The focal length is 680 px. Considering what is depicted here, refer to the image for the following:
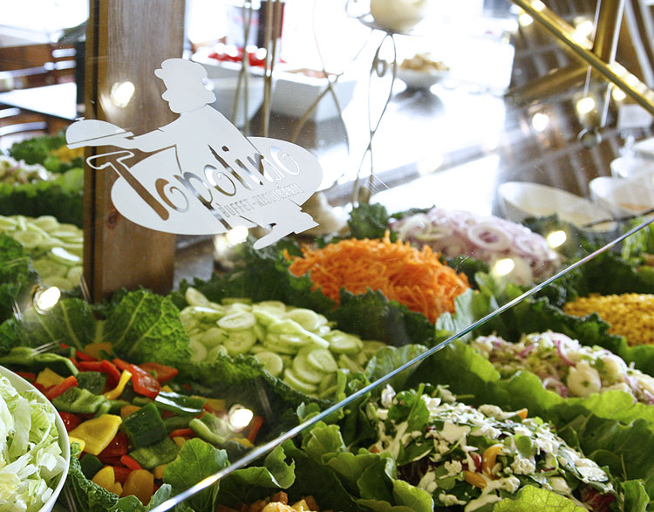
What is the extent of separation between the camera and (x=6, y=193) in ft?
4.47

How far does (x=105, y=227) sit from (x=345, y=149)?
388 millimetres

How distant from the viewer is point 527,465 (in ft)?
3.43

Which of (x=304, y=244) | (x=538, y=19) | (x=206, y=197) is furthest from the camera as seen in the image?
(x=538, y=19)

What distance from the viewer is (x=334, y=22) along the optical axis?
3.92 ft

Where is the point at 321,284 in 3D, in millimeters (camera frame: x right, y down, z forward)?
(-10, 52, 1227)

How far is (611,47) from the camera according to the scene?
1682 mm

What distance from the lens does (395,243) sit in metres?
1.26

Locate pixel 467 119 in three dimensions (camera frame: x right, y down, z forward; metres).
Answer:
(0.31, -0.30, 1.51)

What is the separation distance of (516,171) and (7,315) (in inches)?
41.0

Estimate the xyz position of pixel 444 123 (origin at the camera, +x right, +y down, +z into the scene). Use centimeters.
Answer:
(24, -28, 142)

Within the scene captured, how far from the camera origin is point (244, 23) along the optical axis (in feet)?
3.80

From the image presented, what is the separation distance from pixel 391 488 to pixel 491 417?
0.27 metres

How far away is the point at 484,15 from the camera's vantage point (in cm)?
164

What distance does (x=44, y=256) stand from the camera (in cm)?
113

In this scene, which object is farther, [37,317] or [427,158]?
[427,158]

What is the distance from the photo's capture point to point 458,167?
4.45ft

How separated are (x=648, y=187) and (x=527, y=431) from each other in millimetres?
1018

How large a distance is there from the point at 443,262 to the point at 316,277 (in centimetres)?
25

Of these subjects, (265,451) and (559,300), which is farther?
(559,300)

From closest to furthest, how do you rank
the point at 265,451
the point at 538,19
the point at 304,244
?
the point at 265,451 → the point at 304,244 → the point at 538,19

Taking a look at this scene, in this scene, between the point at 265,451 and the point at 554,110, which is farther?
the point at 554,110

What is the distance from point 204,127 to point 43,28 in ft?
0.89
